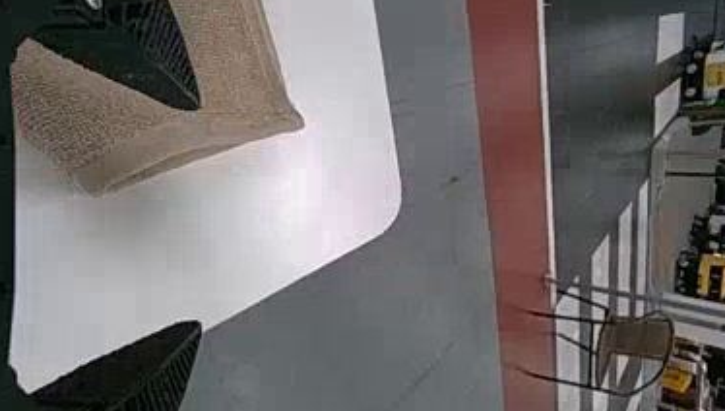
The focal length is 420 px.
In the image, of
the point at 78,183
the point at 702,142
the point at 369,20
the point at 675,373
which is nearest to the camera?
the point at 78,183

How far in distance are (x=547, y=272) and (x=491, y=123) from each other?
139.4 cm

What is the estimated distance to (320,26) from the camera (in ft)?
1.076

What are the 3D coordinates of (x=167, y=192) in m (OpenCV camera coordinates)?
(-0.117, -0.008, 0.254)

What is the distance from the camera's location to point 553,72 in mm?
2794

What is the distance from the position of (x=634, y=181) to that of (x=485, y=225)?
12.018 feet

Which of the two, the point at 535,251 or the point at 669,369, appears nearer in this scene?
the point at 535,251

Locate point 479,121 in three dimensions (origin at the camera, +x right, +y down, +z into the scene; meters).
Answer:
(0.590, -0.423, 2.115)

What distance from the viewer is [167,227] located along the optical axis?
0.837 feet

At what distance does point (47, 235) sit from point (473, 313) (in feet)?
7.317

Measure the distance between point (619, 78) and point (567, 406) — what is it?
3.097m

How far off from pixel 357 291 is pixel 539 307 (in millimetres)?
1955

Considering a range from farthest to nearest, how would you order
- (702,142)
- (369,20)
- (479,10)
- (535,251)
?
(702,142)
(535,251)
(479,10)
(369,20)

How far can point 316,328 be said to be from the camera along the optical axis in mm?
1423

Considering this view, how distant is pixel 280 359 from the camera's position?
51.95 inches

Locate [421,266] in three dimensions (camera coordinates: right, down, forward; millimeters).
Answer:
(260, 269, 1843)

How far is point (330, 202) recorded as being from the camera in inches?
13.63

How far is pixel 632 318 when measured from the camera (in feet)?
8.634

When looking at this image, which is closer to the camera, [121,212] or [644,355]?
[121,212]

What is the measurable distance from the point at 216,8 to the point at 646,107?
6.015 m

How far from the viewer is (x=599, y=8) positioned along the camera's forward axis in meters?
3.430

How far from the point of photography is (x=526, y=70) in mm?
2488

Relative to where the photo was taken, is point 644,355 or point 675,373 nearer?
point 644,355
